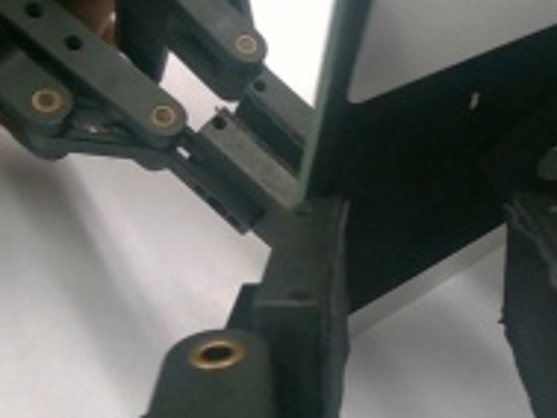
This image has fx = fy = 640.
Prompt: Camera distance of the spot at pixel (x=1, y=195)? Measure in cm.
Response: Somewhere near 25.1cm.

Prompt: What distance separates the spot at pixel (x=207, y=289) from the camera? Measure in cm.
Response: The depth is 21.8cm.

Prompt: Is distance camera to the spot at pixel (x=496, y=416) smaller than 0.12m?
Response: No.

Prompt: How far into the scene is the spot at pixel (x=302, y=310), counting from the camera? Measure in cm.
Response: Looks like 7.1cm.

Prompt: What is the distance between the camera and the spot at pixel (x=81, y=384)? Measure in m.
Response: Roughly 0.198m.

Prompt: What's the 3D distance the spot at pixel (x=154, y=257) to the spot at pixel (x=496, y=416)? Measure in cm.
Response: About 12.4cm apart.

